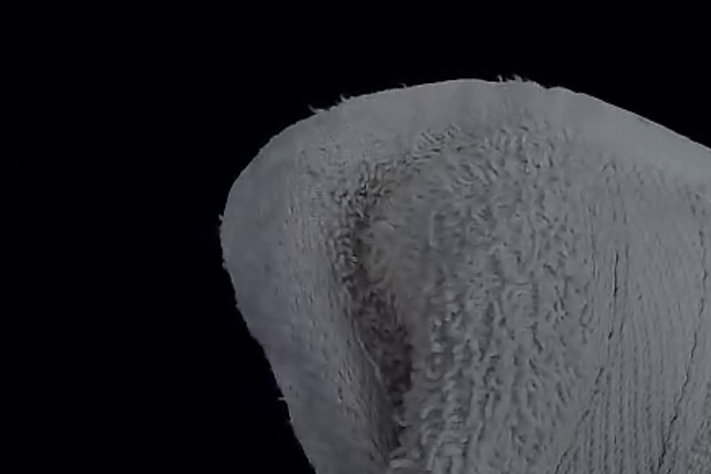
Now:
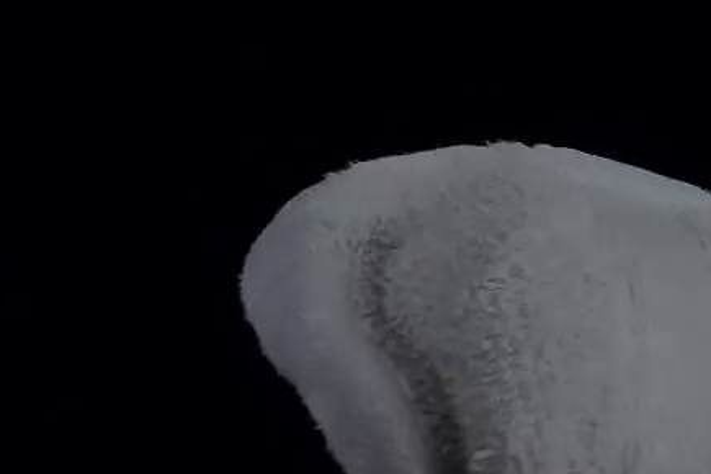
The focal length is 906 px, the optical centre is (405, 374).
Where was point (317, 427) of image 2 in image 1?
moved
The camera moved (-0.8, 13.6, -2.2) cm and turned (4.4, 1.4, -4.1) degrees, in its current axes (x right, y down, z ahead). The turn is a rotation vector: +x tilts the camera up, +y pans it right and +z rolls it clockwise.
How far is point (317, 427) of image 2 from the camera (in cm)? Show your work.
Same point in image 1: it moved, so can't triangulate
Depth by eye ≈ 13.2 cm
